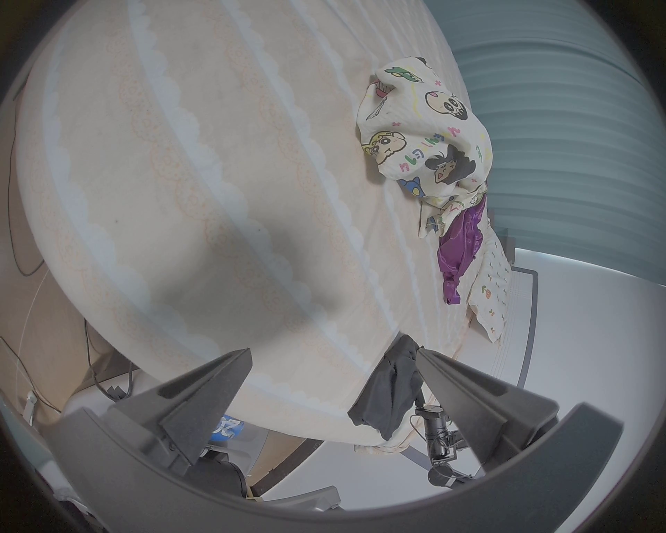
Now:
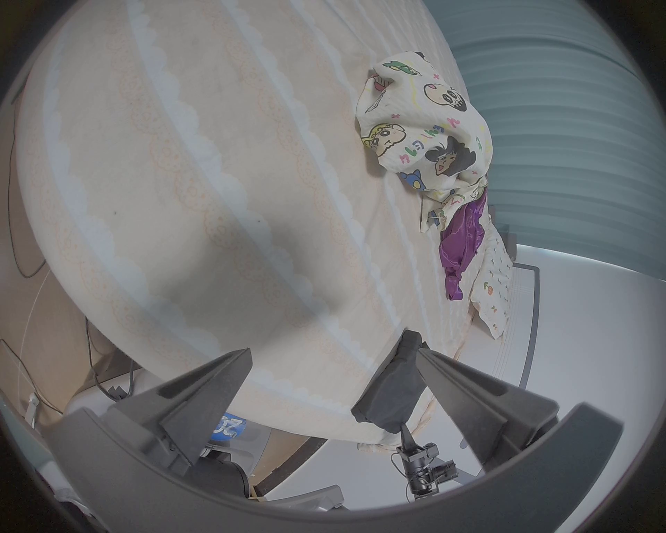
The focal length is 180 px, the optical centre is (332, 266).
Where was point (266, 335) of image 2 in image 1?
[265, 340]
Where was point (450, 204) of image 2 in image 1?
[449, 210]
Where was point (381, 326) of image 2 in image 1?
[378, 331]
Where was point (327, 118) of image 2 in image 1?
[328, 125]
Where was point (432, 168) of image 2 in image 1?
[431, 176]
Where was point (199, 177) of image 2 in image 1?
[200, 186]
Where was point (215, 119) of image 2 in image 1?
[216, 126]
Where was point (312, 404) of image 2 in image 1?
[309, 407]
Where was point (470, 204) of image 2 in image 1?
[469, 210]
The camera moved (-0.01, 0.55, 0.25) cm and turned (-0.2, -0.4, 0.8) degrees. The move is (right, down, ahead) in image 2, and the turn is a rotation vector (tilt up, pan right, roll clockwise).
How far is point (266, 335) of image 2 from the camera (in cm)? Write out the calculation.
In image 1: (265, 340)
Lens distortion: small
With the camera's turn undone = (265, 340) rotated by (0.2, 0.4, -0.8) degrees = (268, 340)
Parallax in y = 340 - 335 = 5 px, too small to triangulate
Estimated depth ≈ 12.9 cm
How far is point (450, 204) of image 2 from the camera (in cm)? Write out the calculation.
In image 1: (449, 210)
Lens distortion: too large to triangulate
Estimated depth ≈ 21.5 cm
